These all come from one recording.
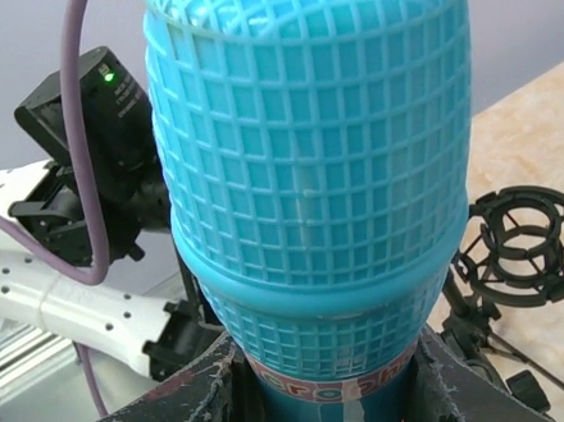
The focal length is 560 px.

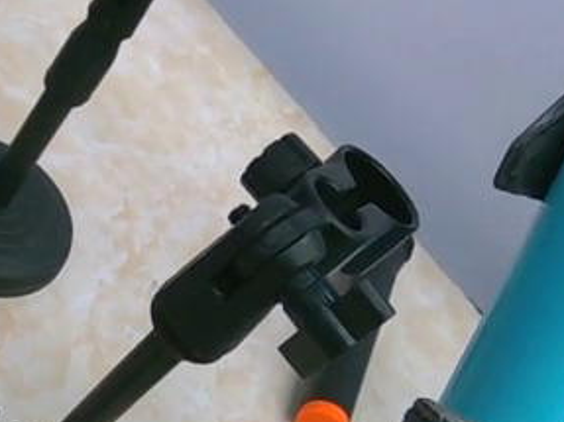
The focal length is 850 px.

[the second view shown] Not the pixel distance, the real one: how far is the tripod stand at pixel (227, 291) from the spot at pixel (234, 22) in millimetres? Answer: 753 mm
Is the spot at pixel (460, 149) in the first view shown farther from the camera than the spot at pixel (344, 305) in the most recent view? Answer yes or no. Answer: no
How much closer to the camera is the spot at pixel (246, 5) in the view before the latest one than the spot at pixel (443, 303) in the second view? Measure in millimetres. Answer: 694 mm
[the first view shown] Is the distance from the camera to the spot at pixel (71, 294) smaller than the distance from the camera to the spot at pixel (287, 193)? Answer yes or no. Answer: no
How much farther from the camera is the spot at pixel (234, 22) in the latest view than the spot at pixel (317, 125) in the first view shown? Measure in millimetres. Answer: 832 mm
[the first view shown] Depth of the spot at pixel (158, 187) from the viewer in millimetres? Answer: 346 mm
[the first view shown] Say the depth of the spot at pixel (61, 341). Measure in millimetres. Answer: 943 mm
